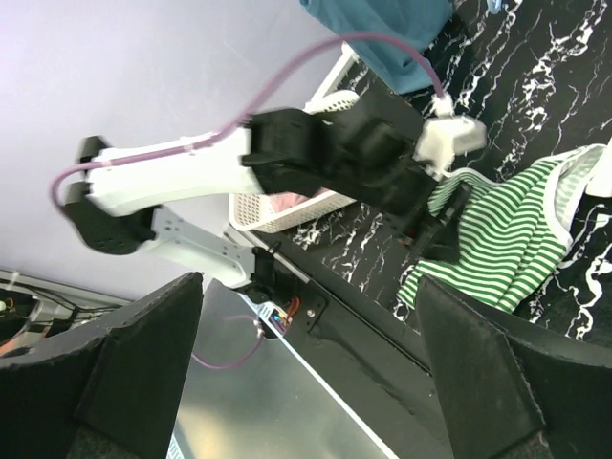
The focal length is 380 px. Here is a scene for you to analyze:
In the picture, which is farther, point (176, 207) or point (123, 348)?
point (176, 207)

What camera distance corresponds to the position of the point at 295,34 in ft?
2.892

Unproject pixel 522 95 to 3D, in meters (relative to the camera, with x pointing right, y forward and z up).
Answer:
(0.342, 0.595, 0.222)

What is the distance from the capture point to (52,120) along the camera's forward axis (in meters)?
0.667

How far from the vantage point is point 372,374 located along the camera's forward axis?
0.581m

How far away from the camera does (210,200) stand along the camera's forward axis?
0.926m

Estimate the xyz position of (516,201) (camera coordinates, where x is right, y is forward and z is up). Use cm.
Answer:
(27.8, 49.8, 4.3)

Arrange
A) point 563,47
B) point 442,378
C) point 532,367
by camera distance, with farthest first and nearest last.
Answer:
point 563,47 → point 442,378 → point 532,367

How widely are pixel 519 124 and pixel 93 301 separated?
0.902 meters

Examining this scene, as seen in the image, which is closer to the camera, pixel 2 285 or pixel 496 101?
pixel 496 101

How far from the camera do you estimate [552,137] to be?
1.779 feet

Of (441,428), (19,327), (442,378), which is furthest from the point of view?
(19,327)

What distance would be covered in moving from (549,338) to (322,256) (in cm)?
65.8

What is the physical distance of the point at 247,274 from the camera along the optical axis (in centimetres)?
61.9

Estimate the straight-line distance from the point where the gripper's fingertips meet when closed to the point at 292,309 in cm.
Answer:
59.3

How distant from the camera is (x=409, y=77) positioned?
0.724 meters

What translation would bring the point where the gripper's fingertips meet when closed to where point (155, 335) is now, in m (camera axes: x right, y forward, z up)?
(-0.042, -0.043, -0.010)

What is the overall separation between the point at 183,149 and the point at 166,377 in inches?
12.21

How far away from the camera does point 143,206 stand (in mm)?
421

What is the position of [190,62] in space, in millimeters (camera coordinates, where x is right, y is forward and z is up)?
(-246, 769, 354)

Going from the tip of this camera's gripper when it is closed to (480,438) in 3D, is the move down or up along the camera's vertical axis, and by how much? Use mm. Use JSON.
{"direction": "down", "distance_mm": 32}

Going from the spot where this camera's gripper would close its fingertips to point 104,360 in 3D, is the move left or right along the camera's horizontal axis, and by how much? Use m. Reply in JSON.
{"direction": "left", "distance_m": 0.043}

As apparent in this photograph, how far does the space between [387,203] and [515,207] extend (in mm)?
203

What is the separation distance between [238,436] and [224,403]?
3.05 inches

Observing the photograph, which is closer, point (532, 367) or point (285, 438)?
point (532, 367)

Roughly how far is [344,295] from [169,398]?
1.878 ft

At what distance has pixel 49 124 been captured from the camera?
66.7 centimetres
